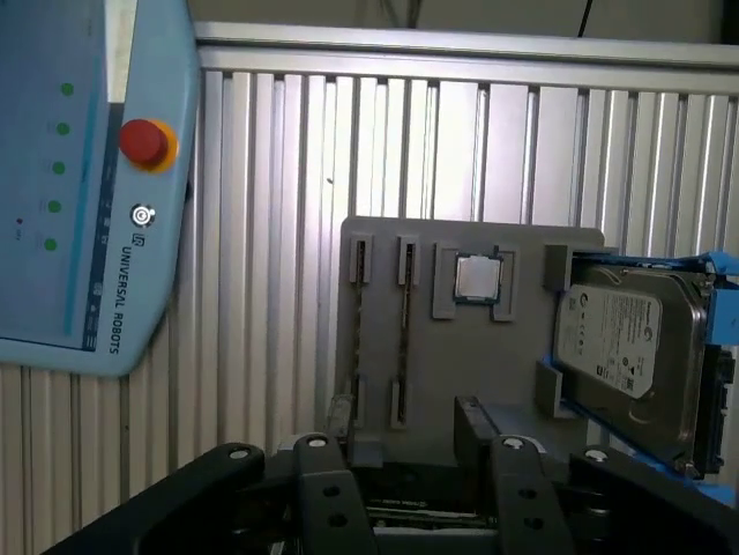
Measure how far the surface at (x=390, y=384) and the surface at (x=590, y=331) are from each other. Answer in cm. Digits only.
15.1
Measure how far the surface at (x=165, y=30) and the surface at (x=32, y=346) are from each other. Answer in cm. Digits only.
24.6
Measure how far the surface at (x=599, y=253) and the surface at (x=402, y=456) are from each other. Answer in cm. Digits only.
21.4
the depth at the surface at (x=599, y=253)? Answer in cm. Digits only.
31.3
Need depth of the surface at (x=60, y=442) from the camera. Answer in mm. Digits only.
371
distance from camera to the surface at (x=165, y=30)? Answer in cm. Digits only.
31.4
